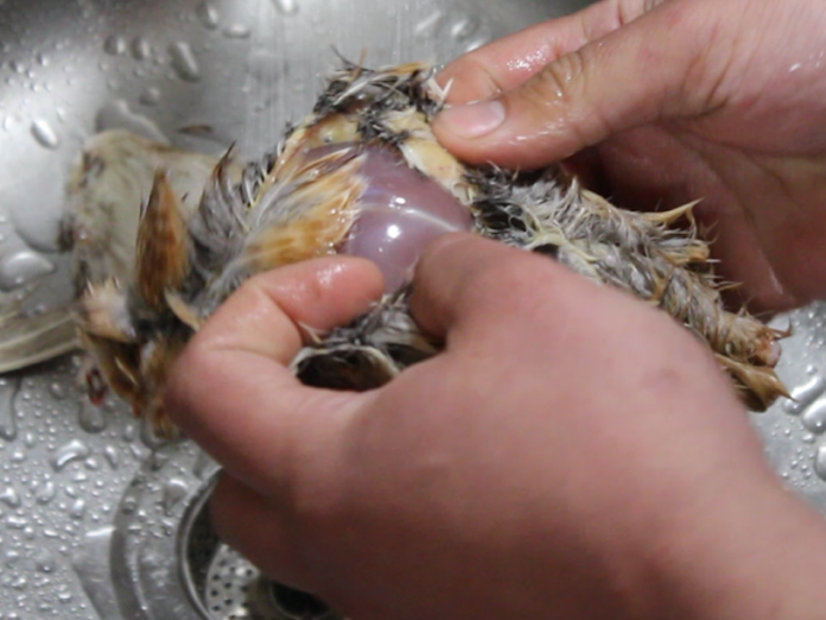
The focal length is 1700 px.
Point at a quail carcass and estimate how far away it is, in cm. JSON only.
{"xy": [389, 225], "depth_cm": 38.1}
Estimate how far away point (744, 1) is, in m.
0.417
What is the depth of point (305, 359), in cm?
37.0
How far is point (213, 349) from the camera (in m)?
0.351
